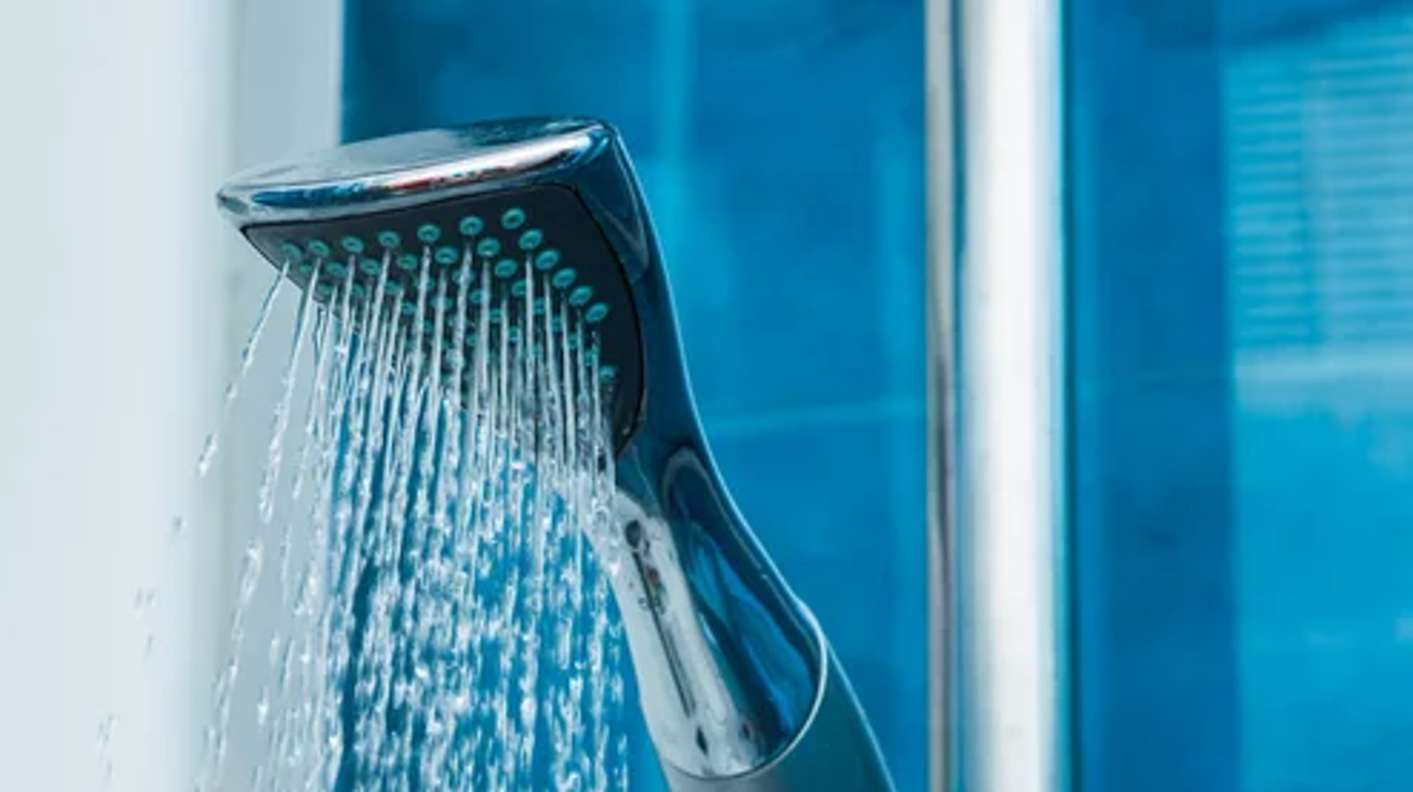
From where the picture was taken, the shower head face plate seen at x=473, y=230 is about 513 millimetres away.
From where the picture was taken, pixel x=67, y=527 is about 769 millimetres away.
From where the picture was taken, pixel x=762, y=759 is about 550 millimetres away.
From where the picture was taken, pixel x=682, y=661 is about 554 millimetres away.
